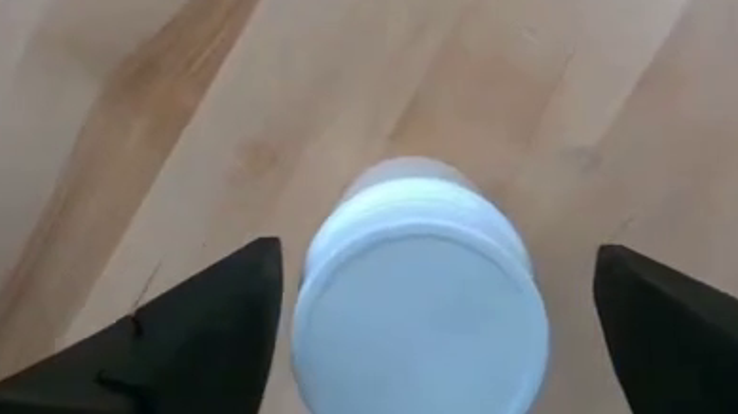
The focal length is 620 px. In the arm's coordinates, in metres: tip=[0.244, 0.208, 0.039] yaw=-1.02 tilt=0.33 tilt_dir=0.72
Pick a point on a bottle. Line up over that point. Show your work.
Bottle: at (424, 333)
Going straight down, the gripper lands at: (449, 276)
Offset right in the picture ≈ -0.004 m
Offset up in the picture ≈ -0.003 m
Picture right, in the arm's axes = (cos(yaw), sin(yaw)) = (cos(-1.02), sin(-1.02)) = (0.523, -0.852)
Picture up, in the arm's axes = (-sin(yaw), cos(yaw)) = (0.852, 0.523)
Move = offset right × picture right + offset up × picture up = -0.004 × (0.523, -0.852) + (-0.003) × (0.852, 0.523) = (-0.005, 0.002) m
Goal = tip + move = (0.244, 0.208) + (-0.005, 0.002) = (0.239, 0.210) m
Length of the move = √((-0.005)² + 0.002²) = 0.005 m
Lined up before the move (within 0.02 m)? 0.005 < 0.02, so yes
